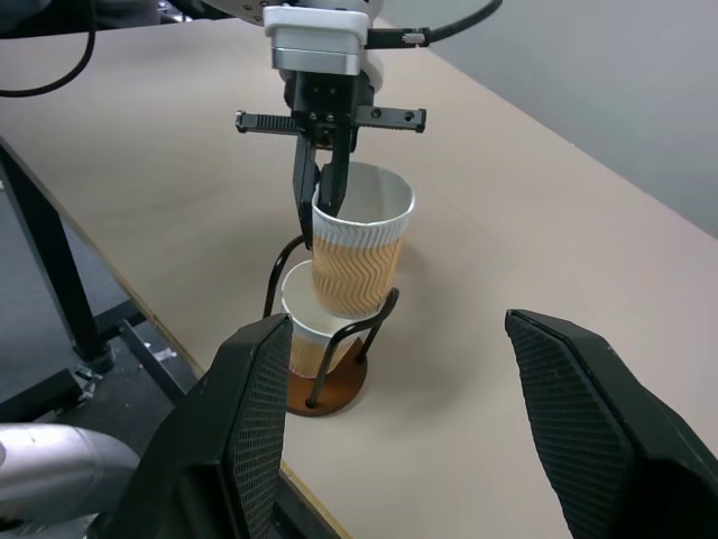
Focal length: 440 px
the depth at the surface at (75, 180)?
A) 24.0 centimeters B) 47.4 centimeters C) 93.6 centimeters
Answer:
B
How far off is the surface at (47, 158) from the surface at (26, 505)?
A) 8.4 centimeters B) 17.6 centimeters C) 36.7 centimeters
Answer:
C
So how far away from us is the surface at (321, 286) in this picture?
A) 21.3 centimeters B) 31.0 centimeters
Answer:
B
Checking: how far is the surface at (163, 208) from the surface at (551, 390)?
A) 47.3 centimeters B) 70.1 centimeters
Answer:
A
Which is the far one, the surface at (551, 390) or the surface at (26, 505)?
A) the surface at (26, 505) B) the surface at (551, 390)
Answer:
A
